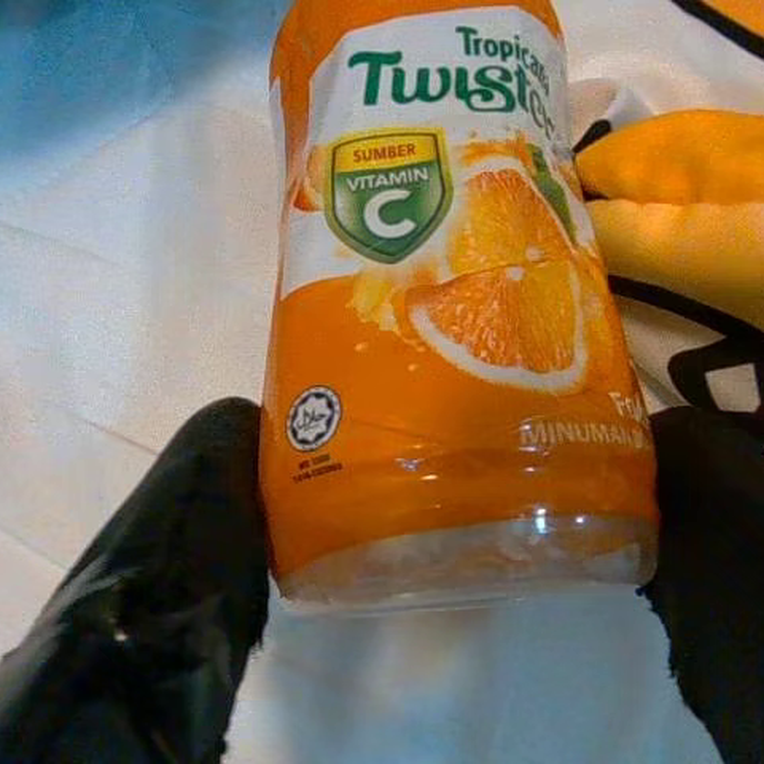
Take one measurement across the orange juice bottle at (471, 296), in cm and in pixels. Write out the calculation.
Real span ≈ 4.5 cm
Edges: (273, 310), (607, 287)
Apparent span = √((607 - 273)² + (310 - 287)²) = 335 px
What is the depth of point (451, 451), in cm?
7.1
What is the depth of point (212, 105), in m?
0.147
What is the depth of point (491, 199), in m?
0.084
